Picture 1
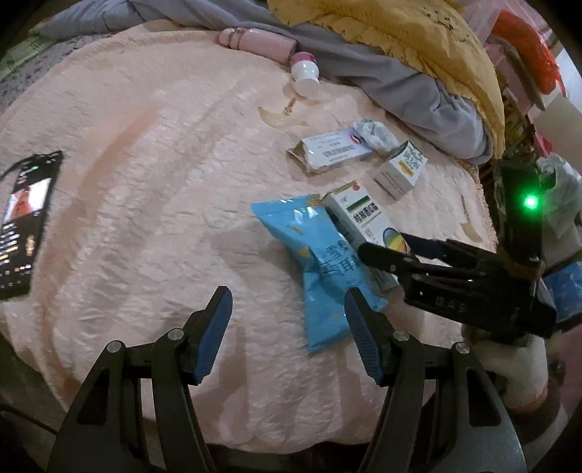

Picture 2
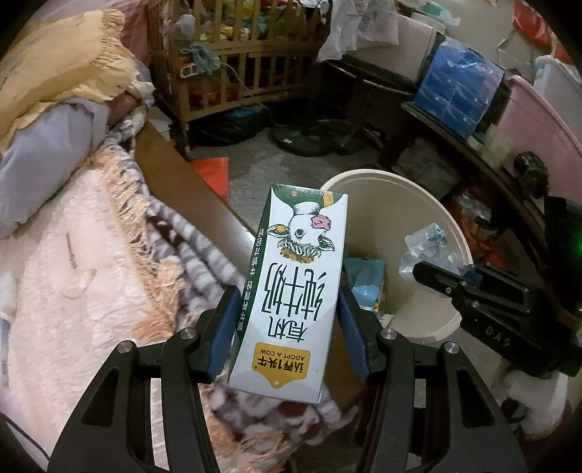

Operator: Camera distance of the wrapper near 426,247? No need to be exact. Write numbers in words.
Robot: seventeen centimetres
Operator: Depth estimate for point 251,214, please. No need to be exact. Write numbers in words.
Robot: eighty-three centimetres
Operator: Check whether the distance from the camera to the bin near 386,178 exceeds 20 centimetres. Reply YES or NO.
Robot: YES
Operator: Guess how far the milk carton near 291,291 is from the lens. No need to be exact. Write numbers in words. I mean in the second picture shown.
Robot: eleven centimetres
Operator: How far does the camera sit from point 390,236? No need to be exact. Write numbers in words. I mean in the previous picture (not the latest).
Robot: twenty centimetres
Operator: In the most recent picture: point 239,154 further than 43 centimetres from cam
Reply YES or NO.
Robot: YES
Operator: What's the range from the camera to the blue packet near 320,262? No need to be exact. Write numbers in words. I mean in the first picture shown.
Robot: sixteen centimetres
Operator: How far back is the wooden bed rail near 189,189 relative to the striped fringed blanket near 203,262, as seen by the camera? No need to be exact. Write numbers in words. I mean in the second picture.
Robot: seven centimetres
